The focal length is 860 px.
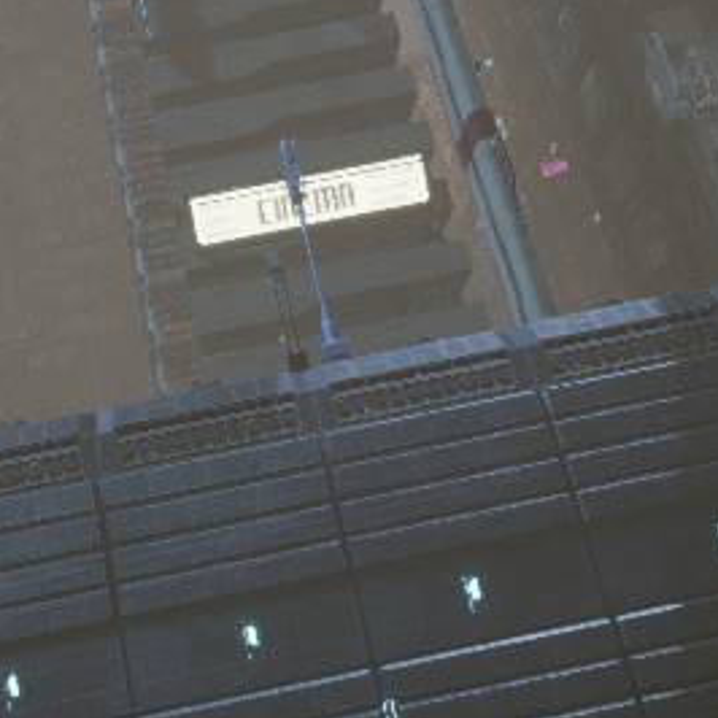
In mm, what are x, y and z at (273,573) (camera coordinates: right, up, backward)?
(-2253, -5429, -21585)

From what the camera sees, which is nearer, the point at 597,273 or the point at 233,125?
the point at 233,125

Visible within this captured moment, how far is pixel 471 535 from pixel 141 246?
2493 cm

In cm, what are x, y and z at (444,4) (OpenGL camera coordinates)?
(271, 1231, -3106)

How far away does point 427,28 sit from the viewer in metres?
32.3

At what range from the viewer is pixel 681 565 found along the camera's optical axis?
75.6ft

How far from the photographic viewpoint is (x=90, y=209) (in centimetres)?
6535

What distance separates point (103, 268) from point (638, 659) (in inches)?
2079

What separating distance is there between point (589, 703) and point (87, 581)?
495 inches

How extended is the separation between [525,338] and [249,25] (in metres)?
24.6

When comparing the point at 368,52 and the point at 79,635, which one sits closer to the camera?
the point at 79,635

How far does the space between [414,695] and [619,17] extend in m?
34.8

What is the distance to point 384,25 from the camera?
41359mm

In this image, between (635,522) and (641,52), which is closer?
(635,522)

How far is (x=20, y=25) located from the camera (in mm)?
71467

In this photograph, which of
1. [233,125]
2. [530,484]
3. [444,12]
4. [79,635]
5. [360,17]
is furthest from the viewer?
[360,17]

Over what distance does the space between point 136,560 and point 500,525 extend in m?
9.32

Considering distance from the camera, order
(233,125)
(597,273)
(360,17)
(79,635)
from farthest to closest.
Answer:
(597,273) > (360,17) > (233,125) > (79,635)

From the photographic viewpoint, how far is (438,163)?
74.8 m

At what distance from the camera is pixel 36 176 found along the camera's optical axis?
67.1 m

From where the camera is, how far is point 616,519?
23246 mm

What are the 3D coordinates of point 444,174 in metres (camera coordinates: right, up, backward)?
(6.50, 15.28, -73.90)

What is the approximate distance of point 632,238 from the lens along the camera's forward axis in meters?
46.4
